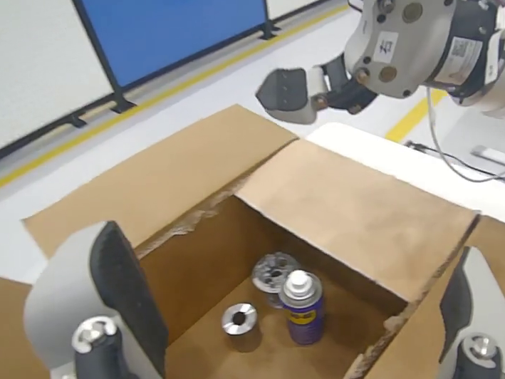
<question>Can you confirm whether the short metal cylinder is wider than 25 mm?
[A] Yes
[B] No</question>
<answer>A</answer>
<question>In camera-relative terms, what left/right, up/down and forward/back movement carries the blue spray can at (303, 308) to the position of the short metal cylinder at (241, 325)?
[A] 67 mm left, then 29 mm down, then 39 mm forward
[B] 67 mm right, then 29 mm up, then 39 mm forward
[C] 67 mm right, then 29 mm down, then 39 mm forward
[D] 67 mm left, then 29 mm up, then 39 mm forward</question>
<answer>A</answer>
